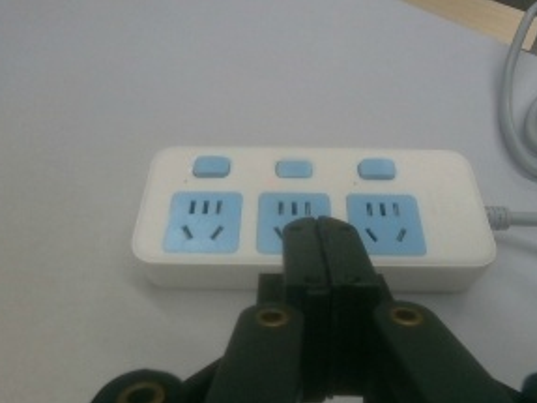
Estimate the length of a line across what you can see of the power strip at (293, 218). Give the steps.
Actual size ≈ 16.4 cm
Edge pixels: (139, 216), (487, 221)
Size in pixels = √((487 − 139)² + (221 − 216)²) = 348 px
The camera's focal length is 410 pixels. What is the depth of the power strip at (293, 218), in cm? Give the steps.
Depth = focal length × actual size ÷ size in pixels = 410 × 16.4 ÷ 348 = 19.3 cm
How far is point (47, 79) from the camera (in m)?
0.291
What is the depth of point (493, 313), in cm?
19.8
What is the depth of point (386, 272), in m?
0.185
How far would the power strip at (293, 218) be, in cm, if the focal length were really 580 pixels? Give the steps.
Depth = focal length × actual size ÷ size in pixels = 580 × 16.4 ÷ 348 = 27.3 cm
